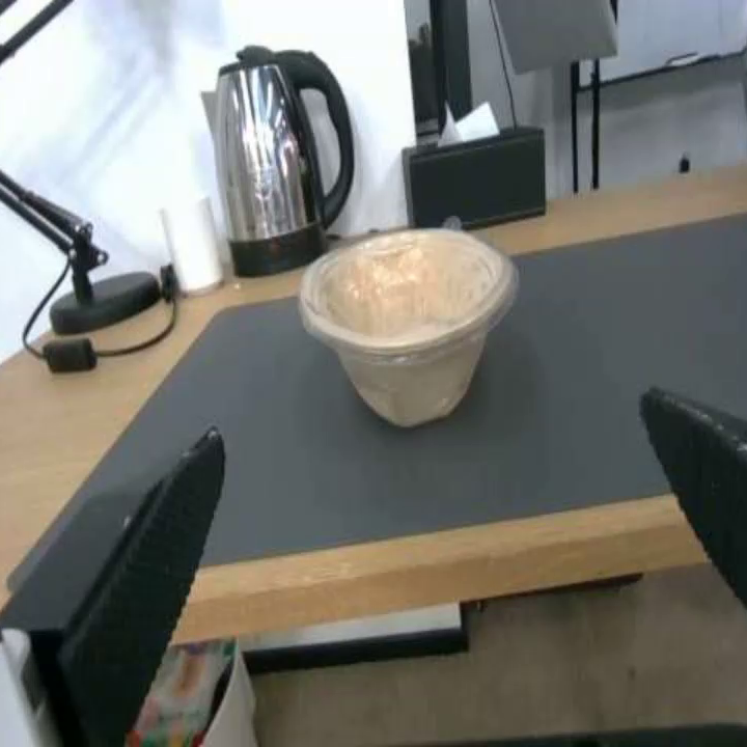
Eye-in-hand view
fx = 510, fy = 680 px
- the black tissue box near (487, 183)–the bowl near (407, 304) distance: 360 millimeters.
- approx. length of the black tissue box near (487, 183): 200 millimeters.
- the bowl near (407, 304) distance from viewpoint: 410 millimeters.
